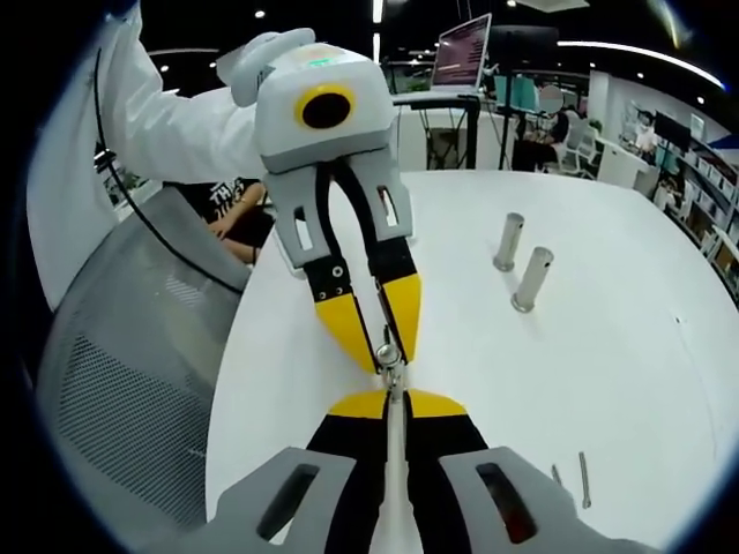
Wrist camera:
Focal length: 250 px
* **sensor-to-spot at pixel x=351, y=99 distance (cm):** 8.6
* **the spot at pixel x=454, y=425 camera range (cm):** 7.3
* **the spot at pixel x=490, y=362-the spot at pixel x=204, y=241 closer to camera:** spot at pixel x=490, y=362
